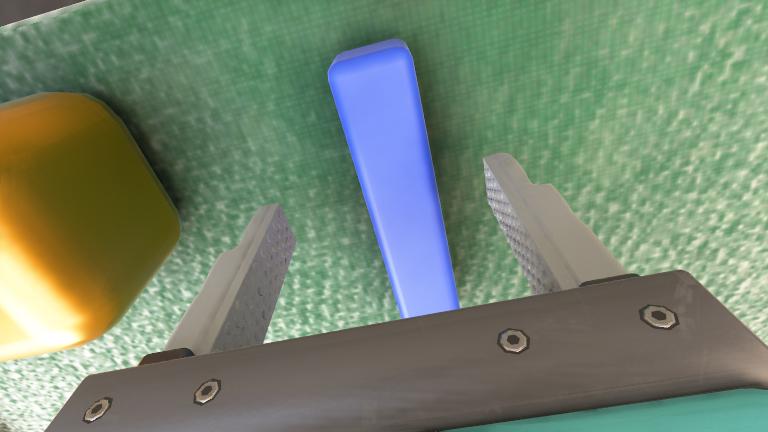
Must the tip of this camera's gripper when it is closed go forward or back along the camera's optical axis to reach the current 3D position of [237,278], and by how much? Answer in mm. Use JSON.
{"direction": "back", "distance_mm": 39}

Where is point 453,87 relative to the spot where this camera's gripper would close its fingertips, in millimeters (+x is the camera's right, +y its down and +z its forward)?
(29, -48, 5)

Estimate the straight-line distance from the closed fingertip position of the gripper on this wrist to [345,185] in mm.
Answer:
35

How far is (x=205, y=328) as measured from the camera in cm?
9.6

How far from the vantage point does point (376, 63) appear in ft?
0.409

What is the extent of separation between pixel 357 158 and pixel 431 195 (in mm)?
33

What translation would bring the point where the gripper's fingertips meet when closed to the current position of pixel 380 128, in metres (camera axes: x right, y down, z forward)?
(-0.001, -0.026, -0.017)

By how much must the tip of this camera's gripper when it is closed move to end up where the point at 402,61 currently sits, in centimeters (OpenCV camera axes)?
(0.6, -4.5, -2.8)

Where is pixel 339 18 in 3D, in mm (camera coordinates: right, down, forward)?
(-17, -75, 144)

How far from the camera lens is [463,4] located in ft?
0.466

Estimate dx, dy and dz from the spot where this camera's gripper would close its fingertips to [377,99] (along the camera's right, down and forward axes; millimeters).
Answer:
(-2, -34, -22)

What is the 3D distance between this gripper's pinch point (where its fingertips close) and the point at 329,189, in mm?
40

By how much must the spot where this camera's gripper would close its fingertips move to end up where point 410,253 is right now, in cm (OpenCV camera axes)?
(1.2, 2.2, 1.3)

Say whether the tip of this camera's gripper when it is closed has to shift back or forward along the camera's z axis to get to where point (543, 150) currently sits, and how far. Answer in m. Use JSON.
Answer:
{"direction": "forward", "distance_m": 0.020}

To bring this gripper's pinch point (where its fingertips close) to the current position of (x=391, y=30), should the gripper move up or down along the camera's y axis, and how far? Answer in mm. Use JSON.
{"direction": "up", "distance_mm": 66}

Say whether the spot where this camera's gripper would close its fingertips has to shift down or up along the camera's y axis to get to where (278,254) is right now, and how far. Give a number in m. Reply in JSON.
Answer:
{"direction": "down", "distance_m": 0.020}

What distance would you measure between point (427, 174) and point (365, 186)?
25 mm

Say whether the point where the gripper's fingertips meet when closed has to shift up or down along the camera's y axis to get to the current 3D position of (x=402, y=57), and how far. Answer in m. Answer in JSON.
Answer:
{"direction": "up", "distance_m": 0.046}

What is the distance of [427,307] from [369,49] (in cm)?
11.7

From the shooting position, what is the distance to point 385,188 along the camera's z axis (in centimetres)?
14.8
